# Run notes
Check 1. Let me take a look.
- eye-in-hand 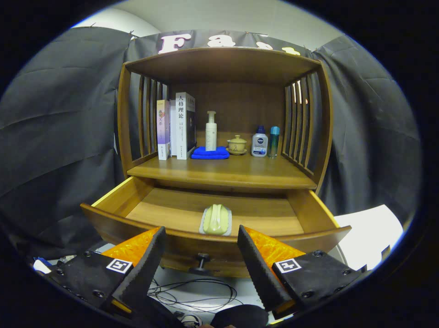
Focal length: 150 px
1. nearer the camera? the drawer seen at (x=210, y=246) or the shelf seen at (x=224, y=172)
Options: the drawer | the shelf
the drawer
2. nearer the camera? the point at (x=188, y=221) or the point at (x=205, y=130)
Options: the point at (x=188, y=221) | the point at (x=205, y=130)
the point at (x=188, y=221)
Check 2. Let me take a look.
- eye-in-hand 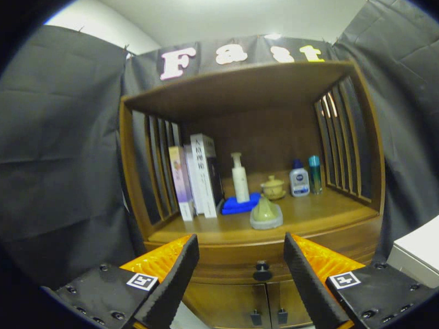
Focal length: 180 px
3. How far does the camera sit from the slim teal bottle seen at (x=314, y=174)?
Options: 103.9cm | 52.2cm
52.2cm
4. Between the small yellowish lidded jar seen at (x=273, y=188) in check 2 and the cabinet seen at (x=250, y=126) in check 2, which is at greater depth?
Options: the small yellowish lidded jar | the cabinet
the cabinet
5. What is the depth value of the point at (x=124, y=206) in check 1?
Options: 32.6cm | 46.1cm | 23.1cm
32.6cm
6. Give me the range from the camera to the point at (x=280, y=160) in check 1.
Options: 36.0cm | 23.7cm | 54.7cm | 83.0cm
54.7cm
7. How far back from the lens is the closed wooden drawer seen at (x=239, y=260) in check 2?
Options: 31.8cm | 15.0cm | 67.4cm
31.8cm
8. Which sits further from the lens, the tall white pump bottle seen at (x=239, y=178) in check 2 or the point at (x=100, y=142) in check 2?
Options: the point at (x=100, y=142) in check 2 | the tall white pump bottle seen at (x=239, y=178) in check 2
the point at (x=100, y=142) in check 2
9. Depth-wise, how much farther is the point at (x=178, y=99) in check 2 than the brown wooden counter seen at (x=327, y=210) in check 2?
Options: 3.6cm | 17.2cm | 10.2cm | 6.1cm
6.1cm
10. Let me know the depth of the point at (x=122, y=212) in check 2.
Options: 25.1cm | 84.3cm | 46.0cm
84.3cm
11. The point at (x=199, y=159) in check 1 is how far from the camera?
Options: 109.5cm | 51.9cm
51.9cm
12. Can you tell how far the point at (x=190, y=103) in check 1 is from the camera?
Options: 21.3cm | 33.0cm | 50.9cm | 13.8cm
50.9cm
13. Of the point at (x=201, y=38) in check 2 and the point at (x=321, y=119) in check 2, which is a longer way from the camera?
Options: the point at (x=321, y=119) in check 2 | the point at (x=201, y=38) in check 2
the point at (x=201, y=38) in check 2
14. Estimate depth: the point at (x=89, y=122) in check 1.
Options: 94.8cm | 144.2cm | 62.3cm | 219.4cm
62.3cm
